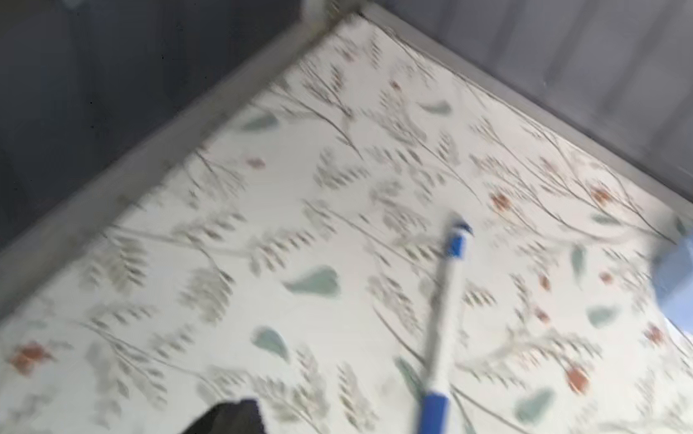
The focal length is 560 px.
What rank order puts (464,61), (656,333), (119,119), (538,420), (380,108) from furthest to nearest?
(464,61), (380,108), (119,119), (656,333), (538,420)

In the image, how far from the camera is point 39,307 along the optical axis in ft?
1.14

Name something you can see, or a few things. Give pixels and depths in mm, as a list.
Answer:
- blue-capped pen (442, 347): 340 mm

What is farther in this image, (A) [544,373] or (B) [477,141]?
(B) [477,141]

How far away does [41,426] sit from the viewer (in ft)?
1.06

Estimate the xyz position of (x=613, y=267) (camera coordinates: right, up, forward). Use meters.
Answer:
(0.199, -0.039, 0.395)

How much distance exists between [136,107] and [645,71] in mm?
379

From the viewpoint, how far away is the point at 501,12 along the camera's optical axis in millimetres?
461

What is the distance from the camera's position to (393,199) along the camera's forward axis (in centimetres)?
40.2

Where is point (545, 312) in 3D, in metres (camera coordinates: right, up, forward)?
(0.134, -0.062, 0.372)

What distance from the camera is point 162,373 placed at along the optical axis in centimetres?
33.7

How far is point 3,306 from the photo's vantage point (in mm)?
346

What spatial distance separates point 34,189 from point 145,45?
98 mm

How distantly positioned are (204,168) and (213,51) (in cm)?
10.3

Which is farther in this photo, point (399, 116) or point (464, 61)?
point (464, 61)

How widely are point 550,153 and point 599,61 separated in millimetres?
88

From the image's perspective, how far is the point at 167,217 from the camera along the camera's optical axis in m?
0.38

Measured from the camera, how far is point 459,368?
1.146 feet
